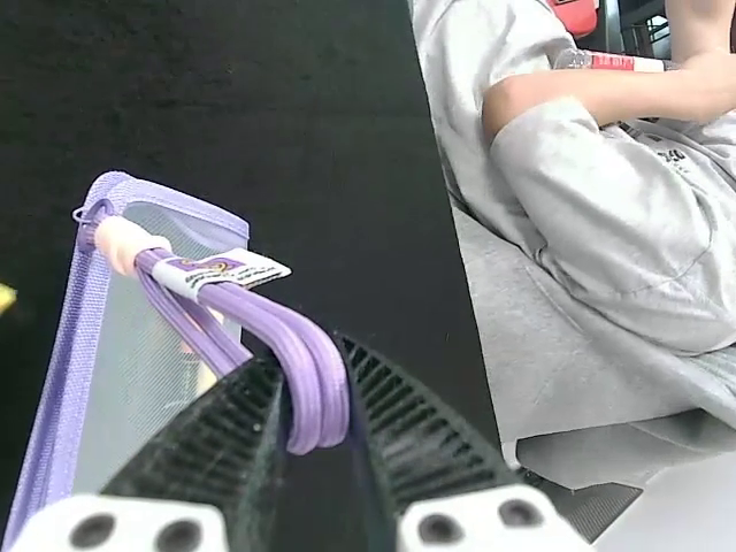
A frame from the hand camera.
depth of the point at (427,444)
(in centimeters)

Roughly 9.7 cm.

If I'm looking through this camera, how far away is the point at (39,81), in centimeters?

Maybe 30.3 cm.

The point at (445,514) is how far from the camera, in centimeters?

7.9 cm.

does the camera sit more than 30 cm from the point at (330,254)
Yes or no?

yes

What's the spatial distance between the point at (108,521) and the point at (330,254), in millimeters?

roughly 336 mm

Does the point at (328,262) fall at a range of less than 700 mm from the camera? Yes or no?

yes

